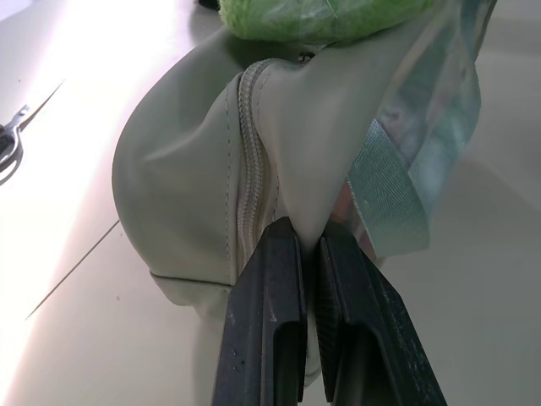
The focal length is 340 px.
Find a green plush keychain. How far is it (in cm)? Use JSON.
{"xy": [308, 21], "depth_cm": 9.0}
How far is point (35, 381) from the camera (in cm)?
19.3
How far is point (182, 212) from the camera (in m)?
0.115
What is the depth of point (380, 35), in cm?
9.0
